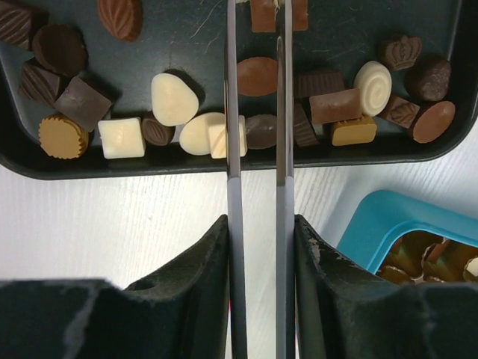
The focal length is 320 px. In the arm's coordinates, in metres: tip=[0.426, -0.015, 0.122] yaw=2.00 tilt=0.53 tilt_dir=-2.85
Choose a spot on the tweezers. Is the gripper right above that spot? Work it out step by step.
Tweezers: pixel (240, 330)
Going straight down, the gripper lands at: (253, 164)
Error right in the picture ≈ -0.011 m
Error up in the picture ≈ -0.020 m
Picture right, in the arm's axes = (cos(yaw), sin(yaw)) = (cos(2.00), sin(2.00)) = (-0.416, 0.909)
Picture up, in the arm's axes = (-sin(yaw), cos(yaw)) = (-0.909, -0.416)
Move = error right × picture right + error up × picture up = -0.011 × (-0.416, 0.909) + (-0.020) × (-0.909, -0.416) = (0.023, -0.002) m
New position = tip + move = (0.426, -0.015) + (0.023, -0.002) = (0.449, -0.017) m
Length of the move = √(0.023² + (-0.002)²) = 0.023 m
Lined up (within 0.02 m)? 0.023 ≥ 0.02, so no
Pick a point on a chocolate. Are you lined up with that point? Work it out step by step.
Chocolate: pixel (427, 78)
Going straight down, the gripper lands at: (253, 164)
Error right in the picture ≈ 0.124 m
Error up in the picture ≈ 0.057 m
Picture right, in the arm's axes = (cos(yaw), sin(yaw)) = (cos(2.00), sin(2.00)) = (-0.416, 0.909)
Picture up, in the arm's axes = (-sin(yaw), cos(yaw)) = (-0.909, -0.416)
Move = error right × picture right + error up × picture up = 0.124 × (-0.416, 0.909) + 0.057 × (-0.909, -0.416) = (-0.103, 0.089) m
New position = tip + move = (0.426, -0.015) + (-0.103, 0.089) = (0.323, 0.074) m
Length of the move = √((-0.103)² + 0.089²) = 0.136 m
Lined up (within 0.02 m)? 0.136 ≥ 0.02, so no
